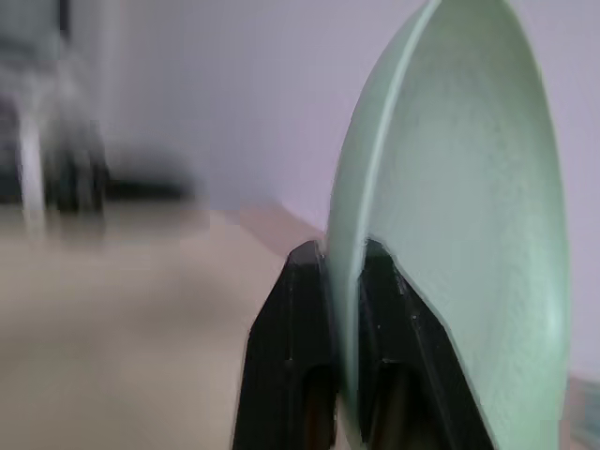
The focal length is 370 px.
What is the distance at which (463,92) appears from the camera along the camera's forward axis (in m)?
0.138

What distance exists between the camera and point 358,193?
0.067 m

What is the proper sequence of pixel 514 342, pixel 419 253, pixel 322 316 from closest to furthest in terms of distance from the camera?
1. pixel 322 316
2. pixel 419 253
3. pixel 514 342

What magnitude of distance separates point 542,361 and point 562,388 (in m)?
0.021

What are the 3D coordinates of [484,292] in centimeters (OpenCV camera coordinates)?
(8.9, 3.2, 17.2)

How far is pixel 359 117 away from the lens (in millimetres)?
75

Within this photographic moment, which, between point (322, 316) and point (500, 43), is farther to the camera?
point (500, 43)

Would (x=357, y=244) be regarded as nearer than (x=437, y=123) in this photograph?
Yes

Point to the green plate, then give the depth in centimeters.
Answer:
(459, 187), 15.2 centimeters

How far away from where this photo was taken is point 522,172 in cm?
18.0

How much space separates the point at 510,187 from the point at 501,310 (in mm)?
61

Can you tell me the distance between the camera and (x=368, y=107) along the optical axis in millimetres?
73

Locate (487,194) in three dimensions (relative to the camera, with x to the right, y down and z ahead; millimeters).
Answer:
(88, -14, 168)

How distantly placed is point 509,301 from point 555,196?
0.200 feet

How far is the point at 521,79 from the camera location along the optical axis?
0.154 m

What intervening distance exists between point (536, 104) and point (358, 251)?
15.2 cm

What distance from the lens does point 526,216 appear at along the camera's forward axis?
18.8 centimetres

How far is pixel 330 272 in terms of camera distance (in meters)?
0.072
